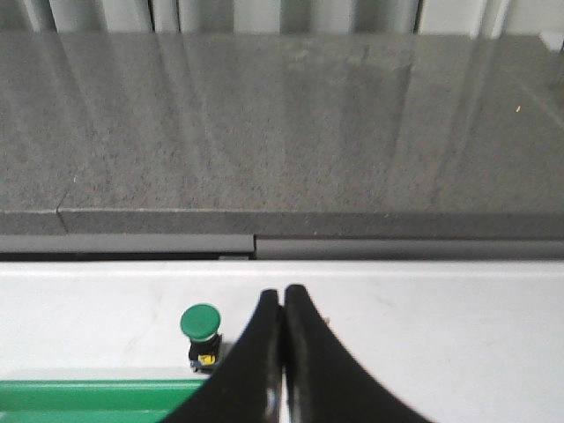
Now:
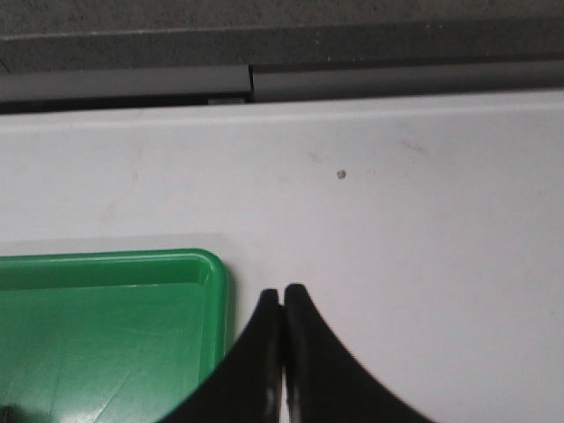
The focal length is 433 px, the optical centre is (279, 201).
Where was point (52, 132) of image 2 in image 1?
[90, 279]
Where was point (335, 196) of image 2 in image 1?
hidden
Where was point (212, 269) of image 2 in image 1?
hidden
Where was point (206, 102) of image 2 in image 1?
[217, 258]
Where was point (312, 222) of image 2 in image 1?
hidden
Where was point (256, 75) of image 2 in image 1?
[258, 241]
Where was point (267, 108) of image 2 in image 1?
[266, 266]
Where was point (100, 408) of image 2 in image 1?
out of view
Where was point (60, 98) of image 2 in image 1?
[101, 251]
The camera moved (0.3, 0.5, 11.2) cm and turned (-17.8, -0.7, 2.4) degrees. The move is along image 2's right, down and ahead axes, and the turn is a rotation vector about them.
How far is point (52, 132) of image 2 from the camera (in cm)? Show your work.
Match in image 1: (90, 279)
Lens distortion: small
With the camera's turn undone = (90, 279) rotated by (17.8, 0.7, -2.4) degrees = (99, 151)
Parallax in x = 99 - 52 = 47 px
Pixels from centre = 99 - 279 = -180 px
Depth = (focal length * move right - pixels from centre * move ahead) / parallax = (433 * 0.3 - (-180) * 11.2) / 47 = (129.9 - (-2016)) / 47 = 2145.9 / 47 = 45.7 cm
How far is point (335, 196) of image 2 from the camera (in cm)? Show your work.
Match in image 1: hidden, so can't triangulate
Depth by eye: about 40.5 cm
